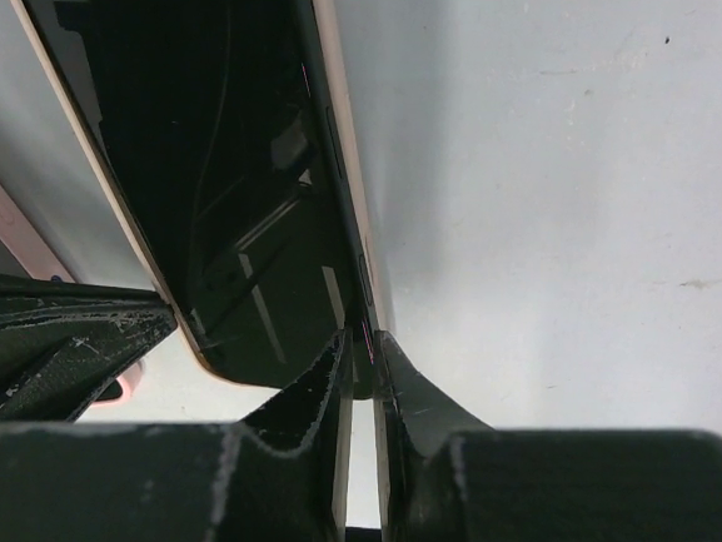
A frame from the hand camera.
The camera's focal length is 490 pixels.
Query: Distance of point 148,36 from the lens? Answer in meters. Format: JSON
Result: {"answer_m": 0.118}
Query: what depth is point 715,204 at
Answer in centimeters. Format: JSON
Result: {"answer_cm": 13.1}
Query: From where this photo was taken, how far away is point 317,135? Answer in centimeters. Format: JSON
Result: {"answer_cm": 12.6}
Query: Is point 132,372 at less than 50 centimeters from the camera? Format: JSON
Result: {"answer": true}
